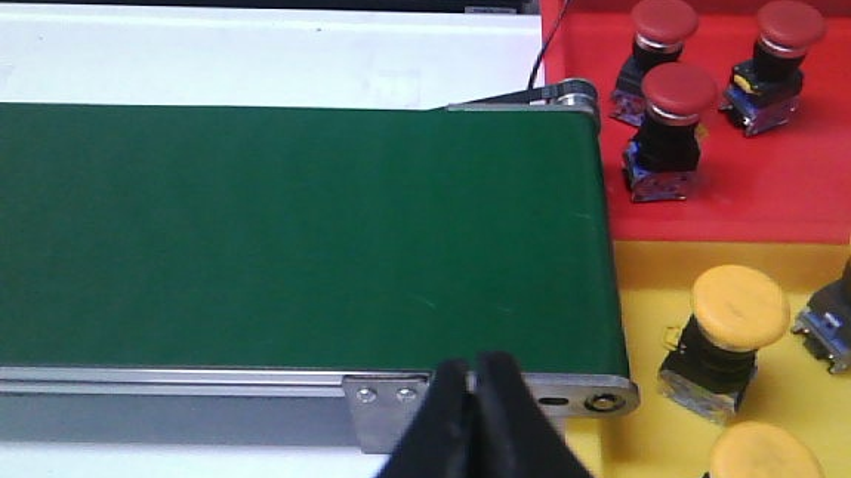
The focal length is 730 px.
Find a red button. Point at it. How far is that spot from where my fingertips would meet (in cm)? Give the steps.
Where the fingertips would meet: pixel (487, 415), depth ~ 11.7 cm
Red button: pixel (666, 21), depth ~ 41.1 cm
Ahead = object depth - fingertip depth = 41.1 - 11.7 = 29.4 cm
Right of the fingertips ~ 10.8 cm
Down from the fingertips ~ -14.1 cm
Total distance = sqrt(ahead**2 + right**2 + down**2) = sqrt(29.4**2 + 10.8**2 + (-14.1)**2) = 34.3 cm
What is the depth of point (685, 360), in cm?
32.4
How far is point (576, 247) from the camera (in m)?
0.32
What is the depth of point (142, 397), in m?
0.30
